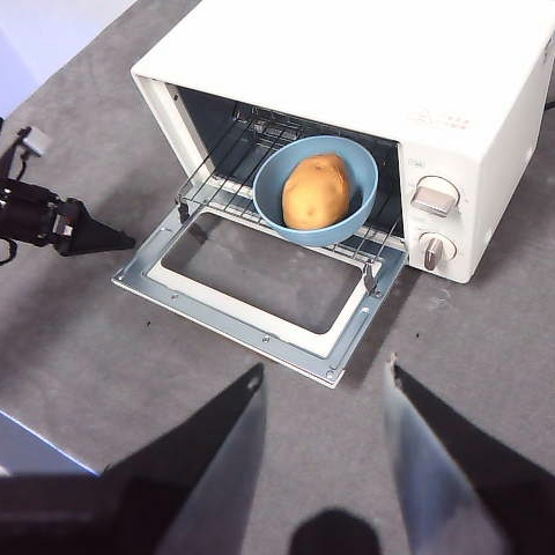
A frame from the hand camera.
Is the gripper lined up with the oven to within 0.051 metres? Yes or no?
No.
Is the arm lined up on the potato, give or take 0.04 metres? Yes or no?
Yes.
Lateral offset direction of the blue bowl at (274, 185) relative to the TCP: left or right?
Left.
Determine the axial distance between the fingertips and the blue bowl. Give it in meters.
About 0.396 metres.
Question for the scene: gripper goes 0.2 metres ahead in its facing direction — is the potato still beyond it? Yes or no?
Yes.
how much further does the gripper need to advance to be level with the oven
Give it in meters.
About 0.370 metres.
